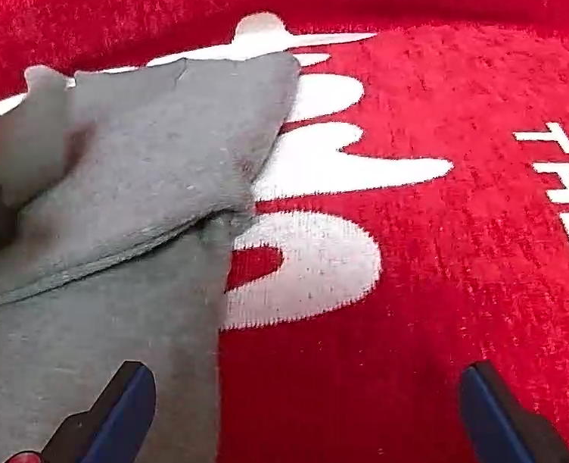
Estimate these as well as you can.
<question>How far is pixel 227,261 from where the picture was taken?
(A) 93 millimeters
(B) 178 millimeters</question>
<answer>(B) 178 millimeters</answer>
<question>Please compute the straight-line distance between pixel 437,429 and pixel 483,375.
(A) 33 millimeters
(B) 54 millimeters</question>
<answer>(A) 33 millimeters</answer>
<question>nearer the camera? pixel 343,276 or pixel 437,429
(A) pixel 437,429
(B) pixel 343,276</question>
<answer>(A) pixel 437,429</answer>
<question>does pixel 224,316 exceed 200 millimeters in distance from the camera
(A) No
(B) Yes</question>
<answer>(A) No</answer>
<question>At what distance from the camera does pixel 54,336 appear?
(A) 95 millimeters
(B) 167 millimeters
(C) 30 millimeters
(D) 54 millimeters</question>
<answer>(B) 167 millimeters</answer>
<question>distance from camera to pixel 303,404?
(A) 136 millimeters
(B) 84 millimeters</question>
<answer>(A) 136 millimeters</answer>
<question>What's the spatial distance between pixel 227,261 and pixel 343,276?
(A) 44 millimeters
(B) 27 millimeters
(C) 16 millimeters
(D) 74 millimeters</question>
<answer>(A) 44 millimeters</answer>
